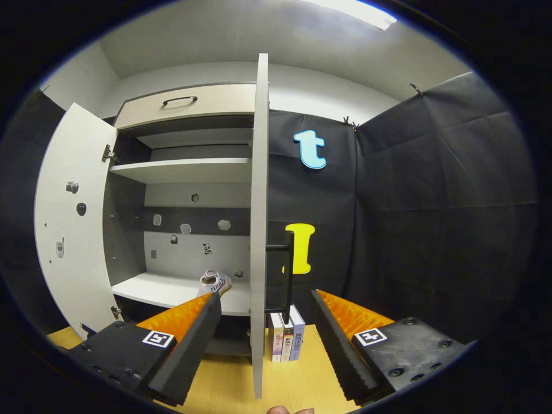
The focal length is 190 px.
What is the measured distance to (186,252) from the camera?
26.27 inches

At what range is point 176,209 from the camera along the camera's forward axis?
684mm

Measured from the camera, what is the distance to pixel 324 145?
1132 millimetres

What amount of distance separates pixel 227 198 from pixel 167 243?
0.337 m

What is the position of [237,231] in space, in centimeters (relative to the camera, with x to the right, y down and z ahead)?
(-15.1, 10.8, 70.4)

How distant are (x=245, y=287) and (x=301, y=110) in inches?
51.38

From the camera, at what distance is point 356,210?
3.666 ft

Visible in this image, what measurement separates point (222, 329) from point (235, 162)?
0.642m

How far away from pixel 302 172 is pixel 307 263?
60.1 centimetres

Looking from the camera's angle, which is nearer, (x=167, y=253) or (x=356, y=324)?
(x=356, y=324)

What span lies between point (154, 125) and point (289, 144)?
31.31 inches

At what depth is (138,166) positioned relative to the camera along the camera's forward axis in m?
0.421

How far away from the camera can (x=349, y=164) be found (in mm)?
1162

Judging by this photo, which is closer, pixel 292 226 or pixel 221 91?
pixel 221 91

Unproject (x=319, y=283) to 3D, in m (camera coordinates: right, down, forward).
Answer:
(0.273, 0.529, 1.020)

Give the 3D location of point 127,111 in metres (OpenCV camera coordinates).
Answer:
(-0.496, -0.378, 0.389)

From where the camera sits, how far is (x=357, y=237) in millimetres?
1072

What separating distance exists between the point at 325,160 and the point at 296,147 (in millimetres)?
205

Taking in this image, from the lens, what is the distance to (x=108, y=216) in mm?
407

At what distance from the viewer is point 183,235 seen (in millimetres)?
675

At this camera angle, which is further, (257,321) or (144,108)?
(144,108)

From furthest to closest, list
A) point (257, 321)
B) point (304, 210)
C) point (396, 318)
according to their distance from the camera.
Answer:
point (304, 210)
point (396, 318)
point (257, 321)

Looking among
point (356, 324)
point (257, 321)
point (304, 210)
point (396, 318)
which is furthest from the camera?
point (304, 210)
